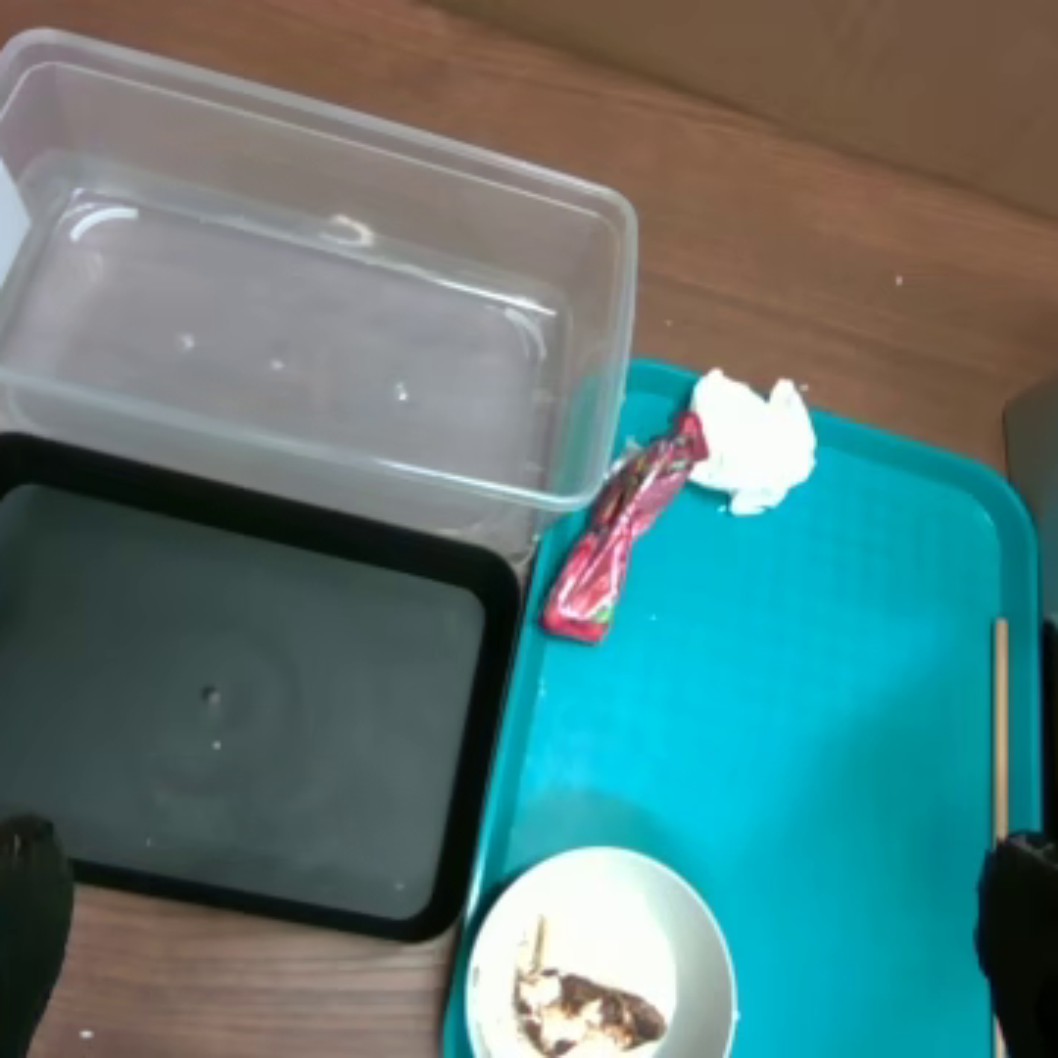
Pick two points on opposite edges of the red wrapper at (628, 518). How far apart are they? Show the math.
Actual span ≈ 14.1 cm
Edges: (562, 635), (688, 412)
Span in the image = sqrt((688 - 562)^2 + (635 - 412)^2) = 256 px
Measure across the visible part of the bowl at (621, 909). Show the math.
Actual span ≈ 11.5 cm
Edges: (471, 952), (727, 952)
Span in the image = 727 - 471 = 256 px
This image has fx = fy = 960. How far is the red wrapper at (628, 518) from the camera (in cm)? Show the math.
Depth = focal length * actual span / span in the image = 960 * 14.1 / 256 = 52.9 cm
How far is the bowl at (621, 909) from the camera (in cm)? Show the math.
Depth = focal length * actual span / span in the image = 960 * 11.5 / 256 = 43.1 cm
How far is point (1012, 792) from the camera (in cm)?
53.6
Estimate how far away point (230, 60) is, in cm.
59.4
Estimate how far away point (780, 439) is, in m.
0.551
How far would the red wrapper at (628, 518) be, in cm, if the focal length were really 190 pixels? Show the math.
Depth = focal length * actual span / span in the image = 190 * 14.1 / 256 = 10.5 cm
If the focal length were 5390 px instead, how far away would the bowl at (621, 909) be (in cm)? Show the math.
Depth = focal length * actual span / span in the image = 5390 * 11.5 / 256 = 242.1 cm
